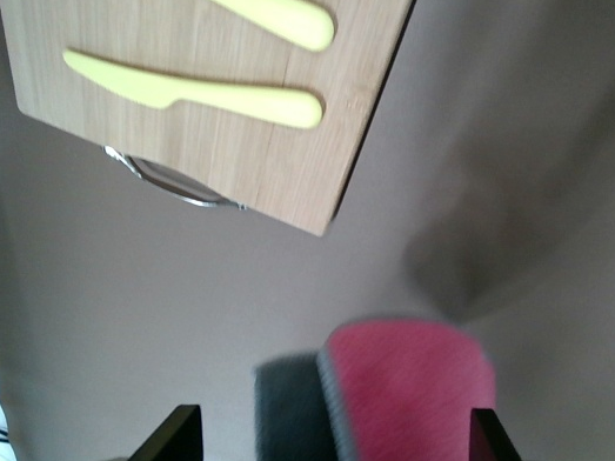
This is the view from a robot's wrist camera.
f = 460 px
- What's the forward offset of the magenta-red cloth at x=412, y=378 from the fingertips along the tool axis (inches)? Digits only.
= 1.8
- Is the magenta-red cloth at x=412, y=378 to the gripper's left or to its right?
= right
